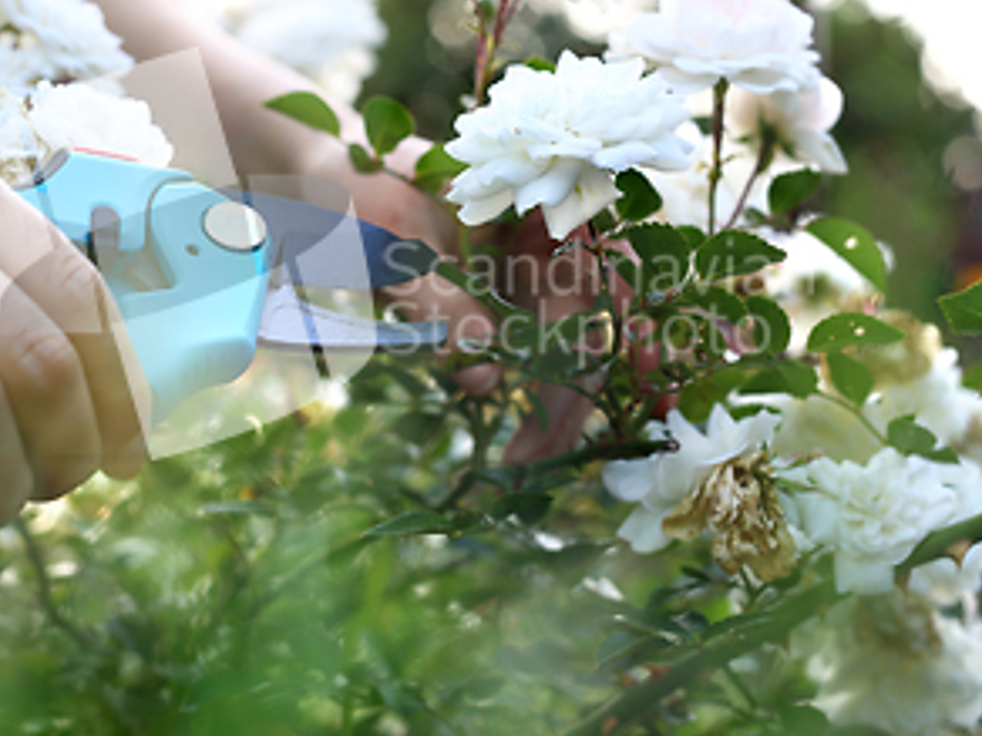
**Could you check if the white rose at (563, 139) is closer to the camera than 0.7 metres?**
yes

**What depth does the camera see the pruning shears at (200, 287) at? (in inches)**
14.3 inches.

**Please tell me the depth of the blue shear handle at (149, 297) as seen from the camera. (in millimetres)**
357 millimetres or so.

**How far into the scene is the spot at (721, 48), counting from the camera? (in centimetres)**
I'd estimate 40.0 centimetres.

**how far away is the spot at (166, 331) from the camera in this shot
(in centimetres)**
Estimated at 34.8 centimetres.

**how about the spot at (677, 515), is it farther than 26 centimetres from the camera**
yes

